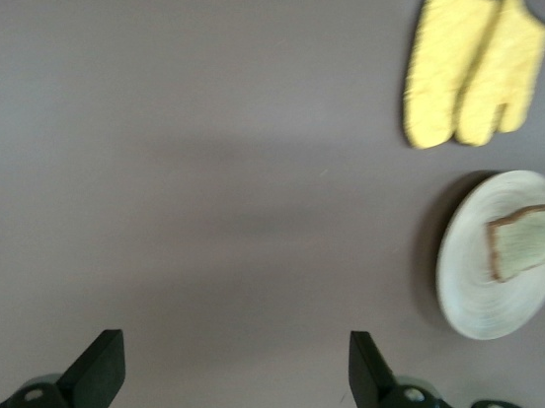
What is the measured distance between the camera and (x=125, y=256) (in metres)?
0.452

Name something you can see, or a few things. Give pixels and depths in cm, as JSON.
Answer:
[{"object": "plate", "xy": [474, 283], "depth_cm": 69.4}]

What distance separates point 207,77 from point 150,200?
16.3cm

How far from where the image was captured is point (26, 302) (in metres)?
0.416

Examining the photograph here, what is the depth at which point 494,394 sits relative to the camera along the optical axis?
797 millimetres

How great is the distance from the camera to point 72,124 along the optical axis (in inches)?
16.01

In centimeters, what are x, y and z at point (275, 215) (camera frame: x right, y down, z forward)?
(0.4, 1.6, 52.5)

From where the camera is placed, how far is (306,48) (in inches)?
19.73

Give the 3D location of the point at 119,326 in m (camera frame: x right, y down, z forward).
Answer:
(-0.189, 0.152, 0.463)

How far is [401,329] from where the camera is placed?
0.658 m

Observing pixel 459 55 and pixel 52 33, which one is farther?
pixel 459 55

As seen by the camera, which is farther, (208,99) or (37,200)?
(208,99)

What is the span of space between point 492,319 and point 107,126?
0.732m

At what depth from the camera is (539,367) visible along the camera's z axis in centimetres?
84.6

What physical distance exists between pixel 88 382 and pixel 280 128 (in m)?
0.424

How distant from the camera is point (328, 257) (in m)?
0.571

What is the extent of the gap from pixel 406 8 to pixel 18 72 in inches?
19.73

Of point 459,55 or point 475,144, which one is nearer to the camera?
point 459,55
